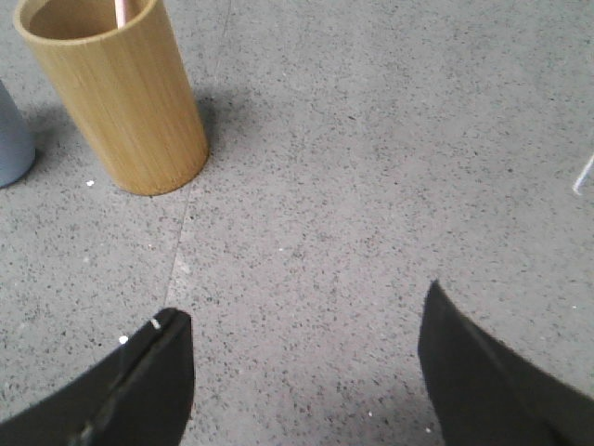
Seen through the back of a slide of this image, which side holds the blue cup, left or right? -> Right
If the image were displayed upside down on a monitor, which of the bamboo cylinder at pixel 118,79 or the blue cup would a viewer see further up the screen? -> The blue cup
Should a rope on the bamboo cylinder at pixel 118,79 be pulled leftwards to centre it in the frame? -> No
Turned a quarter turn counterclockwise, would the bamboo cylinder at pixel 118,79 sit above the blue cup in the picture? -> Yes
Reading the photo as a north-up map, which of the bamboo cylinder at pixel 118,79 or the blue cup would you reach first when walking in from its southern edge? -> The blue cup
